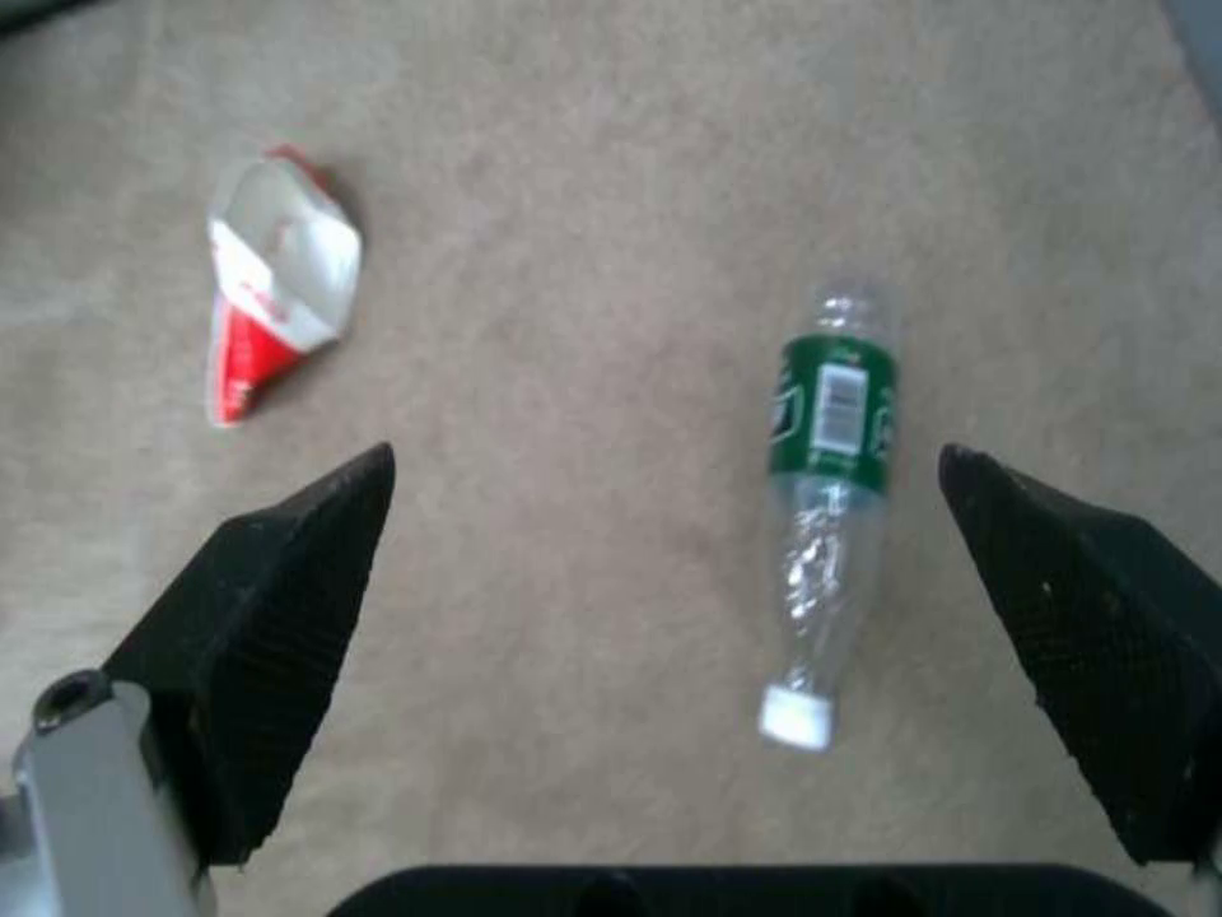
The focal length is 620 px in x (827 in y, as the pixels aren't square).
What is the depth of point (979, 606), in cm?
31.8
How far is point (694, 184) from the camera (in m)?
0.443
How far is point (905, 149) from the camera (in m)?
0.417
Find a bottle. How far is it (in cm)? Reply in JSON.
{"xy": [824, 510], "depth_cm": 28.9}
